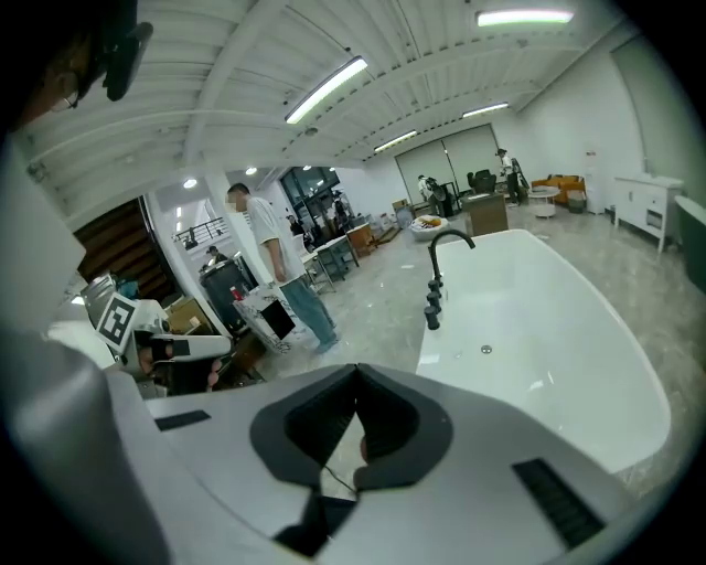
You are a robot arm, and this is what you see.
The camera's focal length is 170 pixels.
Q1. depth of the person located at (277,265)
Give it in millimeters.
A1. 1248 mm.

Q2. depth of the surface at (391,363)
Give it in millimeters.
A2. 1186 mm.

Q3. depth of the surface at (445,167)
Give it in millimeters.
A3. 4254 mm.

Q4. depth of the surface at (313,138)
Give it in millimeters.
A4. 2642 mm.

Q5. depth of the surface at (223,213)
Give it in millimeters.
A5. 1836 mm.

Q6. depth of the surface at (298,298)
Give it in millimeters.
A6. 1454 mm.

